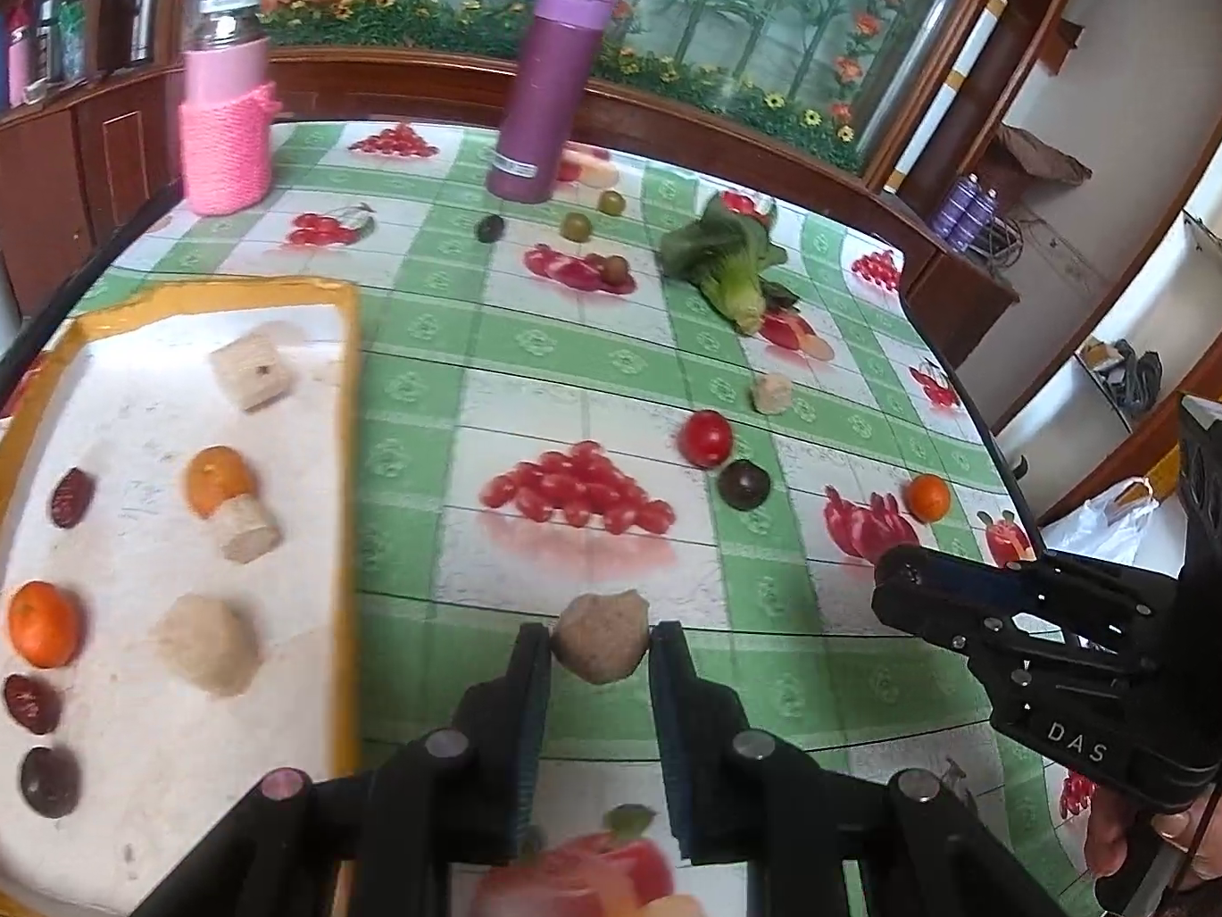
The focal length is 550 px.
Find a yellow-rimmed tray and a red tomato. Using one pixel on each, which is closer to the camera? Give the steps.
Yellow-rimmed tray: at (141, 363), depth ≈ 22.3 cm
Red tomato: at (706, 440), depth ≈ 28.7 cm
Compare the depths: 22.3 < 28.7
Closer: yellow-rimmed tray
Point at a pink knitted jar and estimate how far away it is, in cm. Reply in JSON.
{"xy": [226, 150], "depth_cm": 27.7}
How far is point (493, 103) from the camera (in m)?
0.940
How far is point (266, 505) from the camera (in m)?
0.208
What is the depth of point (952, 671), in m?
0.274
